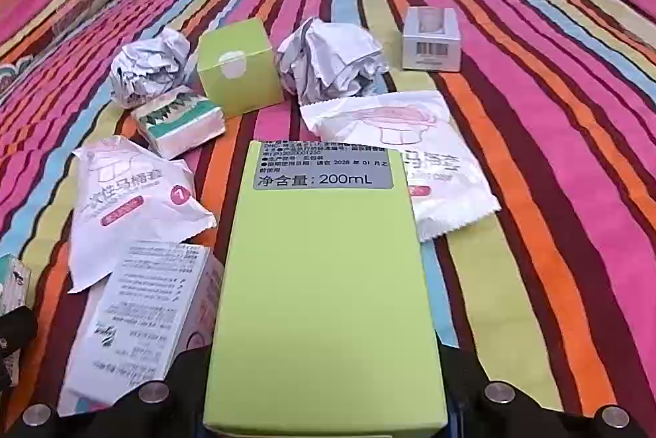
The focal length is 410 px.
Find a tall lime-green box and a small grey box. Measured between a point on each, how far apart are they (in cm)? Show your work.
Tall lime-green box: pixel (324, 299), depth ≈ 8.9 cm
Small grey box: pixel (430, 41), depth ≈ 28.8 cm
Difference in the image plane ≈ 17.1 cm
Depth difference = 28.8 - 8.9 = 19.9 cm
Distance = √(difference in the image plane² + depth difference²) = √(17.1² + 19.9²) = 26.2 cm
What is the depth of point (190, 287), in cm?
15.4
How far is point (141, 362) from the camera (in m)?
0.132
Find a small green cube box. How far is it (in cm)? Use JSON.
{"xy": [238, 67], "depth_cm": 27.0}
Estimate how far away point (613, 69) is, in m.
0.290
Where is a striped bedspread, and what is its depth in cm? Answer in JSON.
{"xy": [586, 173], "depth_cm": 20.8}
